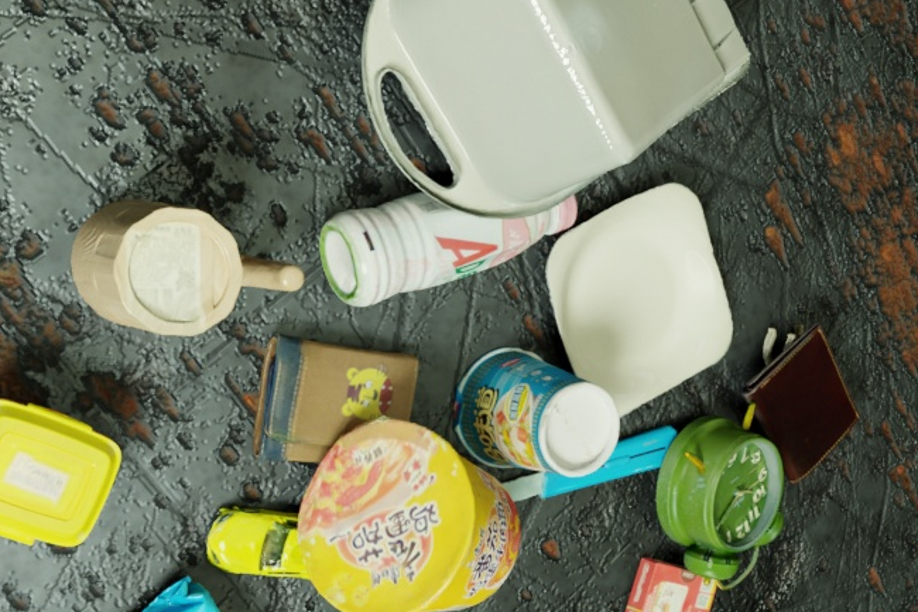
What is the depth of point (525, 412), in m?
0.936
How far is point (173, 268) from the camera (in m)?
0.787
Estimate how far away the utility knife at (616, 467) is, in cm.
107.3
